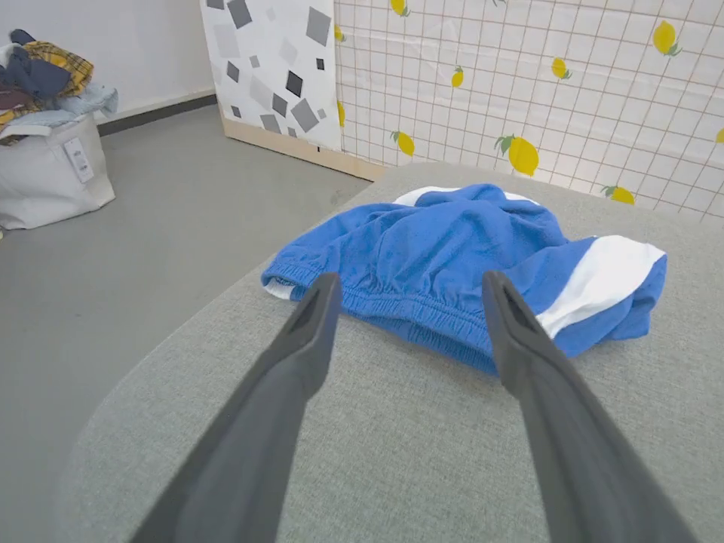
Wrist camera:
Seen from the camera, the gathered waistband at 412,317 lies at a depth of 22.0 cm.
Seen from the camera, the spot at pixel 231,167 lies at a depth of 136.0 cm.
Seen from the camera, the spot at pixel 89,289 lies at a depth of 88.7 cm.
